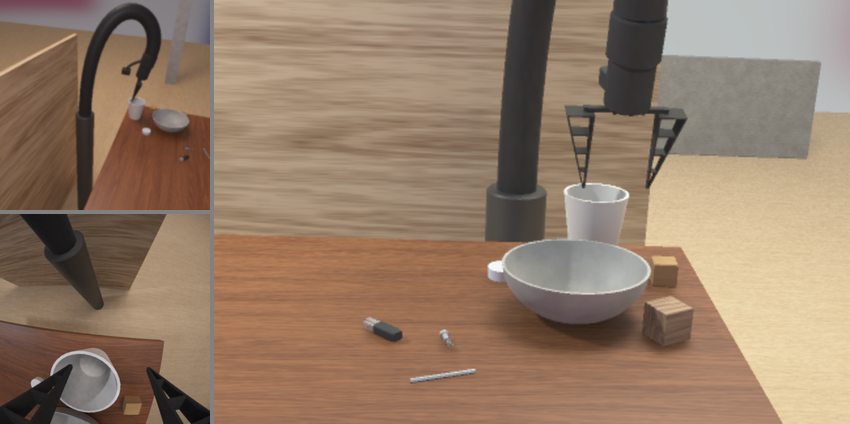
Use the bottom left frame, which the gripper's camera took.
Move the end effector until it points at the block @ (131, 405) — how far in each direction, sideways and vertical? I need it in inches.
right by 1, down by 4

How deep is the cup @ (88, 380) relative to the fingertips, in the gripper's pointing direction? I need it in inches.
2

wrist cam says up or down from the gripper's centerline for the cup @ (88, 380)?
down

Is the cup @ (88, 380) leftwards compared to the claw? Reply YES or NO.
YES

